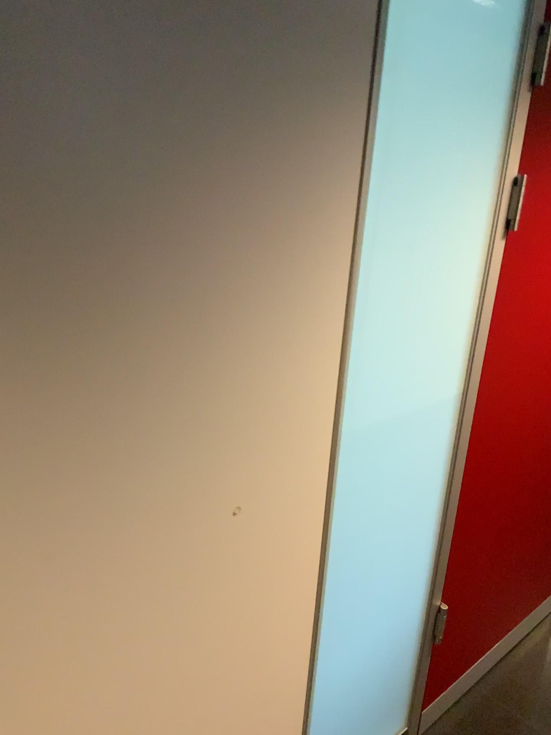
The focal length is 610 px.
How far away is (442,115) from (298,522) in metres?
0.81

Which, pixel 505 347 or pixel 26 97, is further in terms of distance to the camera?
pixel 505 347

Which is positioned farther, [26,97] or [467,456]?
[467,456]

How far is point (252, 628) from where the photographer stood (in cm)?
115

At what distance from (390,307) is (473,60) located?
0.49m

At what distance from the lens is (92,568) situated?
855mm

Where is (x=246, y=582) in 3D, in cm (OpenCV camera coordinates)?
(-5, 40, 110)

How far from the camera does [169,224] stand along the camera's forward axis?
0.79 m

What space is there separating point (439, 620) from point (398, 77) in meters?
1.42

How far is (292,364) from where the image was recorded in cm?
103

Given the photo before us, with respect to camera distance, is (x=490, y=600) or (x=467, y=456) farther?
(x=490, y=600)

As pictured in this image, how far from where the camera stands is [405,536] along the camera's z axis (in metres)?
1.48

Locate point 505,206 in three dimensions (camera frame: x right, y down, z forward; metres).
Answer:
(0.52, -0.34, 1.37)

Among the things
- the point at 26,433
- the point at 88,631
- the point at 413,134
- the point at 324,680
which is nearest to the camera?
the point at 26,433

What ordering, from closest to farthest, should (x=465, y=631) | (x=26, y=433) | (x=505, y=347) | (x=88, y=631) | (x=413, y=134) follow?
(x=26, y=433) < (x=88, y=631) < (x=413, y=134) < (x=505, y=347) < (x=465, y=631)

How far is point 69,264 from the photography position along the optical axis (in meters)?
0.72

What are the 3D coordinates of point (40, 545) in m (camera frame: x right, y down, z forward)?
(-0.30, 0.24, 0.79)

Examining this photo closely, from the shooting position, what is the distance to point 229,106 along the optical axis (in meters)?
0.81

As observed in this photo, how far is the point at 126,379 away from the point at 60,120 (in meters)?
0.32

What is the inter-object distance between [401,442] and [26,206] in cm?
95

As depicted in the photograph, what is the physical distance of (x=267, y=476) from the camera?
3.48 feet

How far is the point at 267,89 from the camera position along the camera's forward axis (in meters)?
0.84

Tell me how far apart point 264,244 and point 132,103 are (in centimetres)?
28
